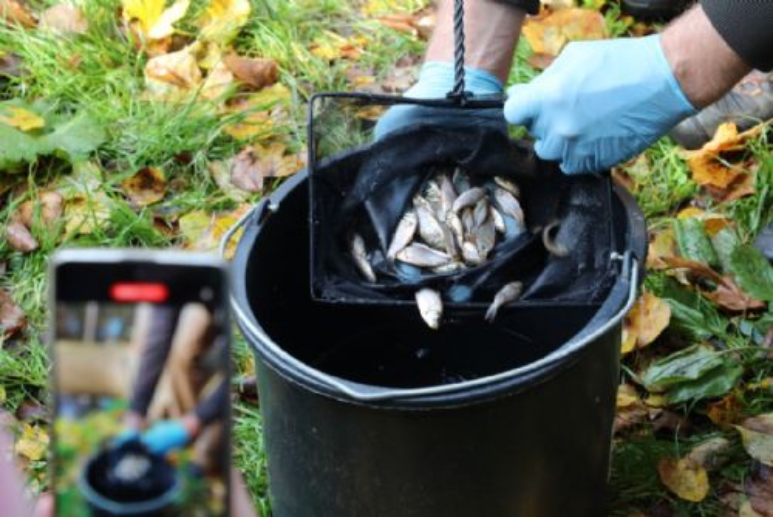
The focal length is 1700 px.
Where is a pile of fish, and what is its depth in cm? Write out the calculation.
Pixel: (450, 237)
Opposite edges: (368, 280), (520, 192)
Size in the image = sqrt((520 - 368)^2 + (280 - 192)^2) = 176 px
True size ≈ 14.4 cm
Distance from the camera = focal length * true size / size in the image = 1700 * 14.4 / 176 = 139.1 cm
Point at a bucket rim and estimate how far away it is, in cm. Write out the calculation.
Pixel: (377, 392)
Opposite edges: (232, 308), (609, 330)
Size in the image = sqrt((609 - 232)^2 + (330 - 308)^2) = 378 px
True size ≈ 26.9 cm
Distance from the camera = focal length * true size / size in the image = 1700 * 26.9 / 378 = 121.0 cm
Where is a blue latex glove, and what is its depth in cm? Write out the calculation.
Pixel: (600, 102)
Opposite edges: (507, 121), (676, 81)
Size in the image = sqrt((676 - 507)^2 + (121 - 81)^2) = 174 px
True size ≈ 13.9 cm
Distance from the camera = focal length * true size / size in the image = 1700 * 13.9 / 174 = 135.8 cm
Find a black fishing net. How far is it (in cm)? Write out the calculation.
Pixel: (405, 171)
Opposite edges: (313, 174), (616, 248)
Size in the image = sqrt((616 - 313)^2 + (248 - 174)^2) = 312 px
True size ≈ 25.8 cm
Distance from the camera = focal length * true size / size in the image = 1700 * 25.8 / 312 = 140.6 cm
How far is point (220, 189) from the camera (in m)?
1.794
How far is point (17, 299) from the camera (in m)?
1.667
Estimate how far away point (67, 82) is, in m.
1.890
